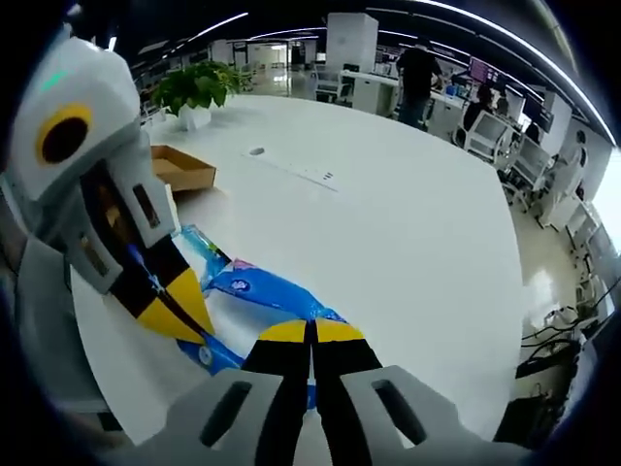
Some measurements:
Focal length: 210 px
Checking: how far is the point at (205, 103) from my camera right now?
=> Approximately 23.1 inches.
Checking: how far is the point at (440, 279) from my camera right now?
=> Approximately 10.1 inches.
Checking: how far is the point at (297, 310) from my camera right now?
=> Approximately 5.0 inches.
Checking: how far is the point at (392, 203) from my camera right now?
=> Approximately 14.4 inches.
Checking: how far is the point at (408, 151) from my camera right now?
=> Approximately 20.8 inches.
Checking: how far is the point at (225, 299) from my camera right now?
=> Approximately 5.4 inches.
